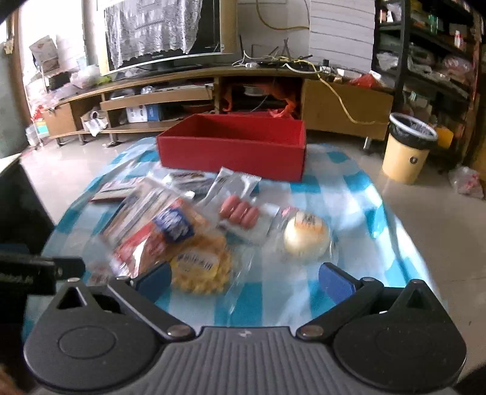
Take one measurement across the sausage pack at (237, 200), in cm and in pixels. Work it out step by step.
True span ≈ 10.5 cm
Edge pixels: (211, 186), (272, 220)
Span in pixels = √((272 − 211)² + (220 − 186)²) = 70 px
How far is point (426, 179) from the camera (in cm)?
89.5
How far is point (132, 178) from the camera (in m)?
0.387
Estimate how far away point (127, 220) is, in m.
0.295
